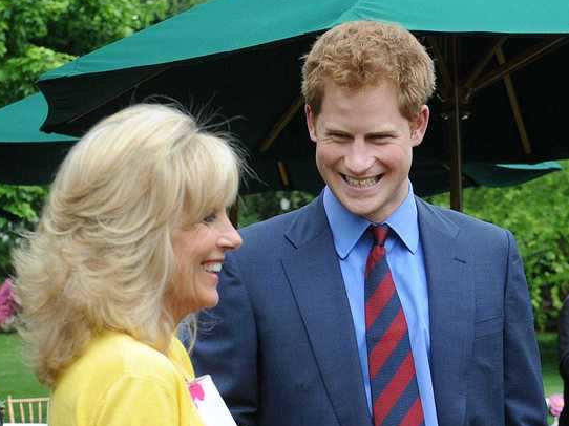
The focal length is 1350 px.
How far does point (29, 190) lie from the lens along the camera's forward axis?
1504 centimetres

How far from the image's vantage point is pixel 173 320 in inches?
97.8

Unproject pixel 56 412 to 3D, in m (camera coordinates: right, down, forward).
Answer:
(-0.39, 0.34, 2.28)

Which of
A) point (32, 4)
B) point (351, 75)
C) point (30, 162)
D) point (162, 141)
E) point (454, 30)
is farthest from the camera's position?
point (32, 4)

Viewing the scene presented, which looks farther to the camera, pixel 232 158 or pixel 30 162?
pixel 30 162

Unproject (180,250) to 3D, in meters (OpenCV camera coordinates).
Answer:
(-0.19, 0.07, 2.45)

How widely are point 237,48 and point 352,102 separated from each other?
165 cm

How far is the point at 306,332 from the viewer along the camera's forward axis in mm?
3215

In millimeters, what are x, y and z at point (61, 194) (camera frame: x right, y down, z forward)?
(-399, -33, 2407)

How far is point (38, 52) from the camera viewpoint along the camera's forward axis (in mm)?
14773

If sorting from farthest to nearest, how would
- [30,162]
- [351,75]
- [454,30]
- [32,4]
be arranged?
[32,4], [30,162], [454,30], [351,75]

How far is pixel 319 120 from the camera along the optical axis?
3232 millimetres

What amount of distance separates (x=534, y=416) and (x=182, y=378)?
4.20 feet

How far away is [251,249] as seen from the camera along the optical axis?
332 cm

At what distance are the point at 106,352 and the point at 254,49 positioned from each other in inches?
103

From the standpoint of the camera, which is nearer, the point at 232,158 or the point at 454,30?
the point at 232,158

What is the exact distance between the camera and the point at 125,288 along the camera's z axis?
2.34m

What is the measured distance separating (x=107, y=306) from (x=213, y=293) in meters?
0.28

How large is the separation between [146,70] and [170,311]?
2665 millimetres

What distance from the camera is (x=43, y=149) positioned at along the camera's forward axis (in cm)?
793

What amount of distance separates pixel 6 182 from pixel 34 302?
19.0ft

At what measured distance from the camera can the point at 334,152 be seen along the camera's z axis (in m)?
3.19
